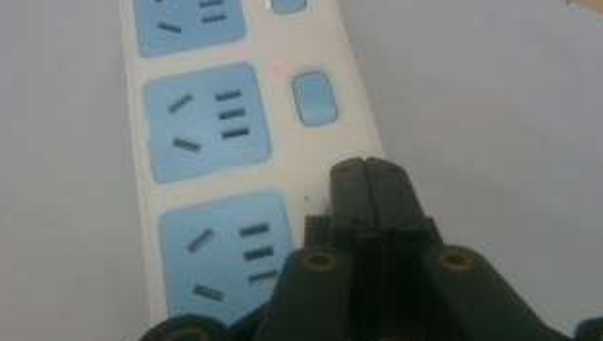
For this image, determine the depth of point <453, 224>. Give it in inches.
Around 5.6 in.
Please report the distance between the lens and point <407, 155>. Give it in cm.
Around 15.1 cm.
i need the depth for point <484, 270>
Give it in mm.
Around 68 mm.
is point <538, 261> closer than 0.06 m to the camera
Nope
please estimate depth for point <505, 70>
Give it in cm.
Looks like 16.2 cm.
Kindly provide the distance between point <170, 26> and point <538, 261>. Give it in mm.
That's roughly 145 mm.
